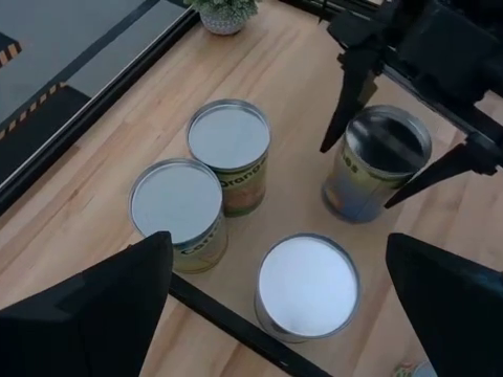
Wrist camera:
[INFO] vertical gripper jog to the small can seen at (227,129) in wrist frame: up 0.009 metres
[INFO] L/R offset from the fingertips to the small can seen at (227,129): left 0.033 metres
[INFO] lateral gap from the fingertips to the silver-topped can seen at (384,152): right 0.090 metres
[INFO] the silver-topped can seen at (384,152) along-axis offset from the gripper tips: 0.162 metres
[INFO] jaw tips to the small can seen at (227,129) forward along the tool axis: 0.180 metres
